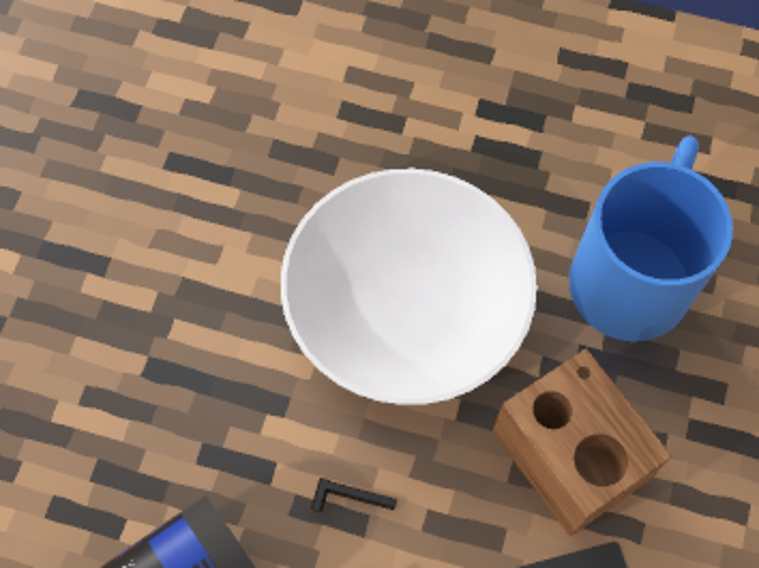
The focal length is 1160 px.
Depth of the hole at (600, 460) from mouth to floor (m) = 0.03
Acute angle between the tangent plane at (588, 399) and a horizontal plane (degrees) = 0
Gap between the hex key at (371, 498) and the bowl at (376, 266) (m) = 0.05
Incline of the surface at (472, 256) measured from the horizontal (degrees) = 33
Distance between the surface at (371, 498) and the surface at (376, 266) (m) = 0.13
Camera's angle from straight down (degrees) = 23
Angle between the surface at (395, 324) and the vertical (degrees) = 90
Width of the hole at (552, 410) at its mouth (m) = 0.02
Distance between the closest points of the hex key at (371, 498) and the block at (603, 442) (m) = 0.06
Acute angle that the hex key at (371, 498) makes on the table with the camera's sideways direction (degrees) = 15
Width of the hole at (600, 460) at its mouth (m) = 0.03
